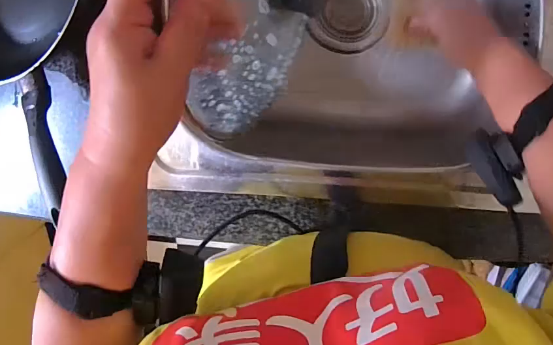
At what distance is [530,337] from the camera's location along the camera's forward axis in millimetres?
154

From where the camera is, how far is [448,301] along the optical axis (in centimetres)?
19.1

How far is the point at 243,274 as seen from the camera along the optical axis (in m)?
0.33

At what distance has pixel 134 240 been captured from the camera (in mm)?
227

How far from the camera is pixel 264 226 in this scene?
43.9 centimetres

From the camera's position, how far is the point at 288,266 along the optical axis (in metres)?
0.31

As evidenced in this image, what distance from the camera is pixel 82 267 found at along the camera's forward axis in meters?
0.22

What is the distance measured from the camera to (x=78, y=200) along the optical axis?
0.707ft

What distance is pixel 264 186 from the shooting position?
0.42 metres
